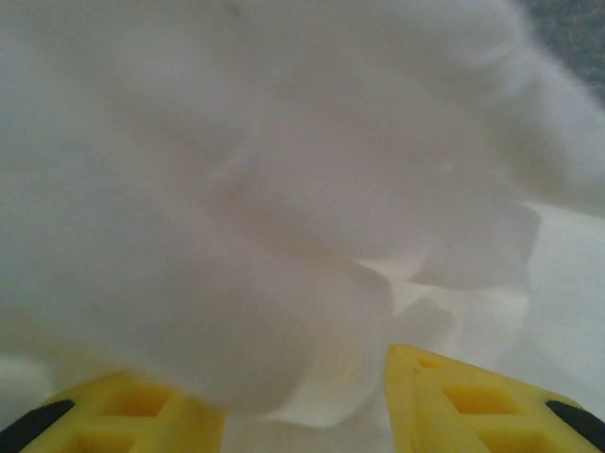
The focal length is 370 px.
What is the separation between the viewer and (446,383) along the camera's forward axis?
0.234ft

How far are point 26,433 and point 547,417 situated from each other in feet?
0.27

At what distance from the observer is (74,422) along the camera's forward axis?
5.9 cm

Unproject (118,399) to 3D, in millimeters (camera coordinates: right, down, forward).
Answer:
(-35, 33, 69)

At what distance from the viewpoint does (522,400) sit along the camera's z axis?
65 mm

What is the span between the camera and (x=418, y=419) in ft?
0.22

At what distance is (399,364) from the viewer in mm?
81

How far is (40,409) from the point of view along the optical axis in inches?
2.47

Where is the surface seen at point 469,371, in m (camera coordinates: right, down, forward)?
(0.033, 0.030, 0.075)

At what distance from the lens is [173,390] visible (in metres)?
0.07

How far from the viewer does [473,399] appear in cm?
7.2

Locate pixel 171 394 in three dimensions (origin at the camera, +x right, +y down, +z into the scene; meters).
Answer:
(-0.026, 0.033, 0.070)

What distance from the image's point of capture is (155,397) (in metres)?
0.07
